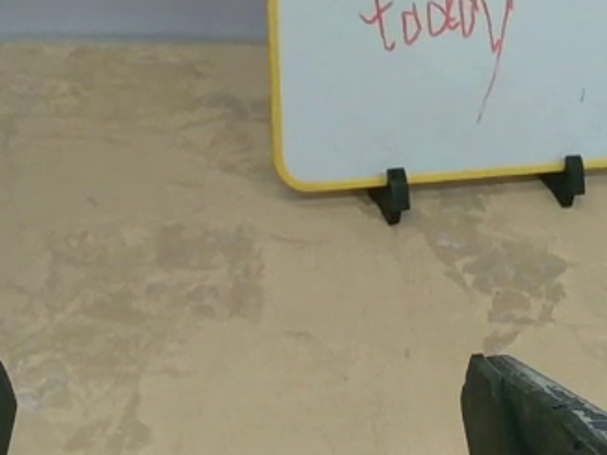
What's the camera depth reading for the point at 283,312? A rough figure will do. 20 in
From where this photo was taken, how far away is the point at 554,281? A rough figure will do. 23 in
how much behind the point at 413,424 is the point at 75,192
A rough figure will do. 3 in
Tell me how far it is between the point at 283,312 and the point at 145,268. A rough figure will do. 4 in
